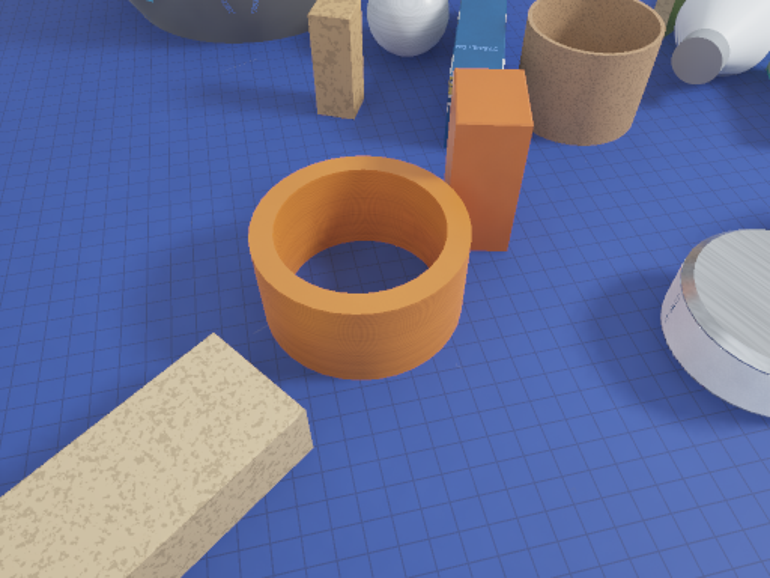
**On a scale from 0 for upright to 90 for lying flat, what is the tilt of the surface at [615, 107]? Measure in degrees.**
1°.

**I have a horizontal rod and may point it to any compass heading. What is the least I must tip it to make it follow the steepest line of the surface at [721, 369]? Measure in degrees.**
90°.

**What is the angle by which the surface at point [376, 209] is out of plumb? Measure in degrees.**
0°.

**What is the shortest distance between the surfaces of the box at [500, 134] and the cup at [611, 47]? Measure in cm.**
6.2 centimeters.

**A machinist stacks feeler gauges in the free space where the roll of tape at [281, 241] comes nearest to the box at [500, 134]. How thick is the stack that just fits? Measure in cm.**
0.3 centimeters.

